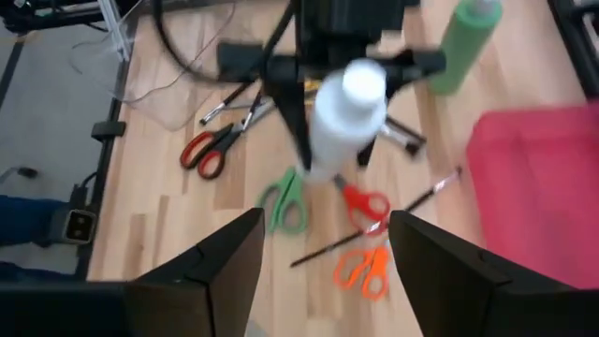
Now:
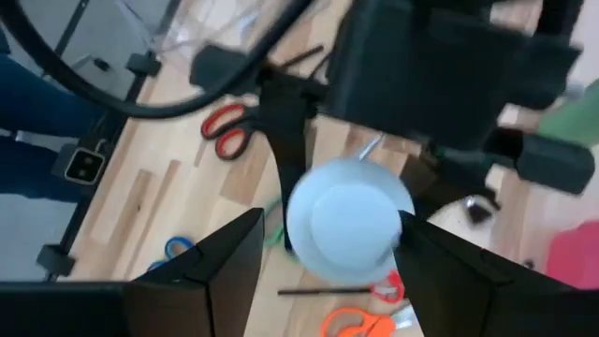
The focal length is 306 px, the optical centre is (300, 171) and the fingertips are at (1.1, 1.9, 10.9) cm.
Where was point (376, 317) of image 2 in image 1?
[373, 250]
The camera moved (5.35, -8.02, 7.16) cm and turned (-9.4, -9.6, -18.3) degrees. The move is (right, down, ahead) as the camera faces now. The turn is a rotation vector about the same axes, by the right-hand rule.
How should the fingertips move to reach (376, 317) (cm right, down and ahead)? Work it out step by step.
In image 1: (373, 250)
Lens distortion: small
Without the rotation = (373, 250) rotated by (9.4, 9.6, 18.3) degrees = (404, 229)
Disparity in y = 229 - 317 = -88 px
Pixels from centre = 229 - 171 = 58 px
Depth = (focal length × move down - pixels from centre × move ahead) / disparity = (306 × (-8.02) - 58 × 7.16) / (-88) = (-2454.12 - 415.28) / (-88) = -2869.4 / (-88) = 32.6 cm
Right of the camera ≈ 8.1 cm
Down from the camera ≈ 15.7 cm
Offset = (right, down, depth) - fingertips = (8.1, 15.7, 32.6) - (1.1, 1.9, 10.9) = (7.0, 13.8, 21.7) cm
Would closing now pinch that exact spot? no
